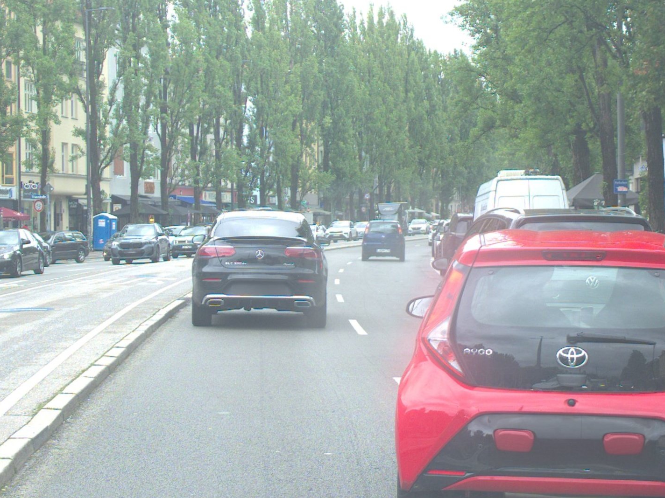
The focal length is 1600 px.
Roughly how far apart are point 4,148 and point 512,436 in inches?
2923

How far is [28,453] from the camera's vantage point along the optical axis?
9.58 m

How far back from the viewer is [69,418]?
11.4m

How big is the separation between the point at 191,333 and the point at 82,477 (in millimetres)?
11279

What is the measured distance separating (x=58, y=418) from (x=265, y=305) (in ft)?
31.8

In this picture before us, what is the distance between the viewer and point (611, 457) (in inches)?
276

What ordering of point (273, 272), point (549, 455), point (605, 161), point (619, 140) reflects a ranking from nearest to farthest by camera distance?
point (549, 455)
point (273, 272)
point (619, 140)
point (605, 161)

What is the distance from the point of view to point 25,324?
21056 mm

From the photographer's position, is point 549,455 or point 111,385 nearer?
point 549,455

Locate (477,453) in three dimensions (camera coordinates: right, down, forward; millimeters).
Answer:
(632, 882, 6976)

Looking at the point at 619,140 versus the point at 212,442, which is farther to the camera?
the point at 619,140

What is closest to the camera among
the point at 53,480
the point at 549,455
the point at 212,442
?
the point at 549,455

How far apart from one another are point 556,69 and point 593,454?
44493 millimetres

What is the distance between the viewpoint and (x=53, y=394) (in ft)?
41.6

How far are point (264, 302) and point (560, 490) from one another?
561 inches

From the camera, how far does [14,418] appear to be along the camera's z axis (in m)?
11.2

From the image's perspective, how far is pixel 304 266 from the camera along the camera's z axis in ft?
69.2

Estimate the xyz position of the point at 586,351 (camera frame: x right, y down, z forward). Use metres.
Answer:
(1.11, 0.45, 7.02)

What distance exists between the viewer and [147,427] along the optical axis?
37.5ft

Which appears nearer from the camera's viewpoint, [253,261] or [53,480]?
[53,480]

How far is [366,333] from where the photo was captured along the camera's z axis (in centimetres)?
2122

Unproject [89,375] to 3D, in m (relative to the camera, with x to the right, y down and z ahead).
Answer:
(-2.17, 1.12, 14.24)

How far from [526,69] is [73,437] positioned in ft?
135
